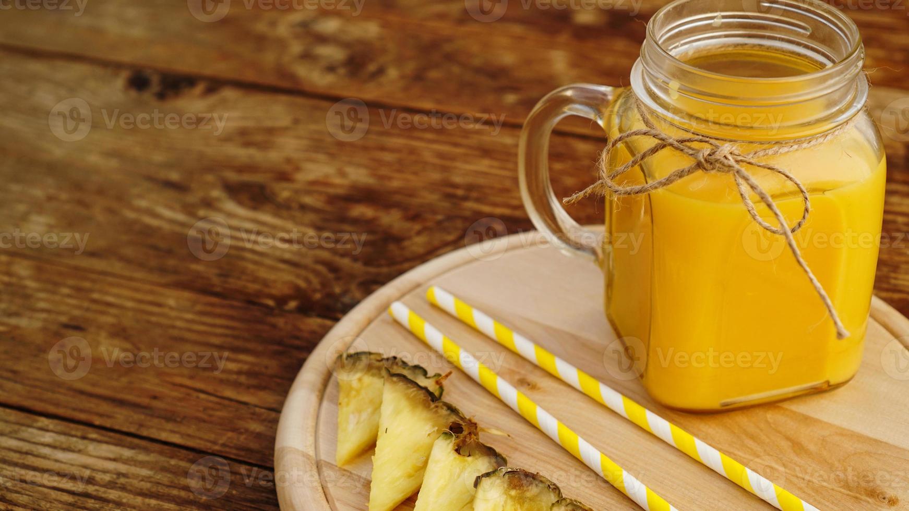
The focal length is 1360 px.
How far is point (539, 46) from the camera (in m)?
0.669
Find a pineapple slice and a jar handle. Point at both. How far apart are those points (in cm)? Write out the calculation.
Pineapple slice: pixel (367, 398), depth ≈ 44.1 cm
Jar handle: pixel (540, 165), depth ≈ 46.6 cm
Gap across the image ≈ 9.6 cm
Depth gap = 46.6 - 44.1 = 2.5 cm
Straight-line distance = √(gap across the image² + depth gap²) = √(9.6² + 2.5²) = 9.9 cm
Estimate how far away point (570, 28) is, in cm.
68.2
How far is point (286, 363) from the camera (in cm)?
49.1
